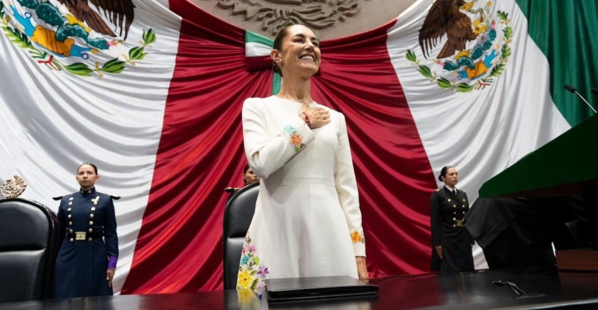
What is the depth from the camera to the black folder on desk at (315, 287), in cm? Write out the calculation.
Edges: (265, 291), (378, 286)
Real size parallel to the image plane ≈ 13.4 cm
Size in pixels = √((378 − 265)² + (291 − 286)²) = 113 px
Focal length ≈ 500 px
Distance = focal length × real size / size in pixels = 500 × 13.4 / 113 = 59.3 cm
